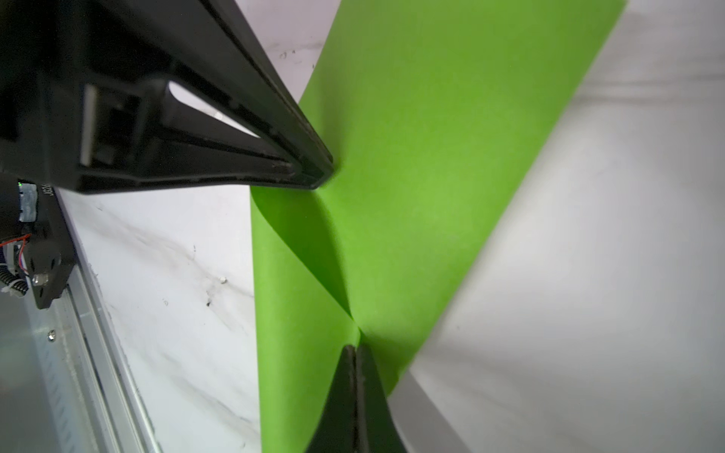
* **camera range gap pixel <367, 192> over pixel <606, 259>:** 3.0 cm
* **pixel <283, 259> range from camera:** 11.5 cm
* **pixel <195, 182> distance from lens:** 8.8 cm
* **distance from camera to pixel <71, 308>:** 22.3 cm
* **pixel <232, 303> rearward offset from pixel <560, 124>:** 5.9 cm
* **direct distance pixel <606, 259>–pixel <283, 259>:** 11.2 cm
